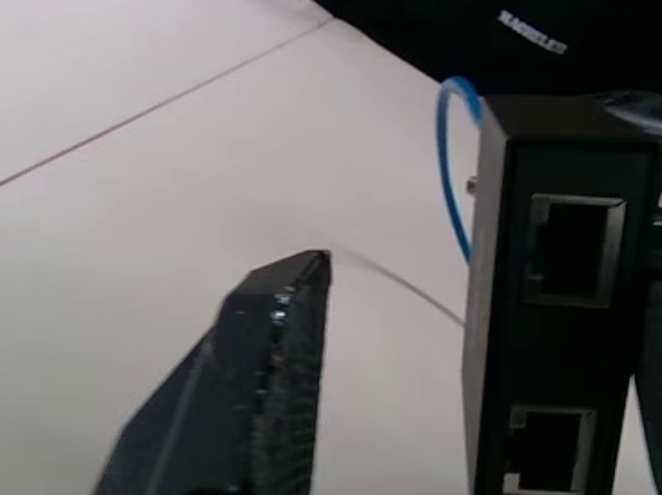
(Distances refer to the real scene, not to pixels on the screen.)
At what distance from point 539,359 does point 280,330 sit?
3.7 centimetres

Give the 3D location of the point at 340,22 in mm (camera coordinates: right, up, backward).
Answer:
(9, 211, -669)

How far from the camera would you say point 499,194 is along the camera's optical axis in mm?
89

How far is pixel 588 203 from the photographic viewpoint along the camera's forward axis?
8.7 cm

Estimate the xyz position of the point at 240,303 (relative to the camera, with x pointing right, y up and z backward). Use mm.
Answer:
(-10, -6, -80)

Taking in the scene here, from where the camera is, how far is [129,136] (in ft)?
1.023

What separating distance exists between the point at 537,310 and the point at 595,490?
0.026 m

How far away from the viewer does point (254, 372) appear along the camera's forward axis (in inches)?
2.72

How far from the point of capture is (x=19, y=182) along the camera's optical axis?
0.848 feet

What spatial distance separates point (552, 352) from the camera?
3.59 inches

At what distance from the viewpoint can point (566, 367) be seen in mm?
91

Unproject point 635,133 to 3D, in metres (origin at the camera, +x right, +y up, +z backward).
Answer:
(0.038, 0.014, -0.086)

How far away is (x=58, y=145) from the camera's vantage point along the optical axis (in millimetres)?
284

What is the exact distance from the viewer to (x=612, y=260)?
3.41 inches
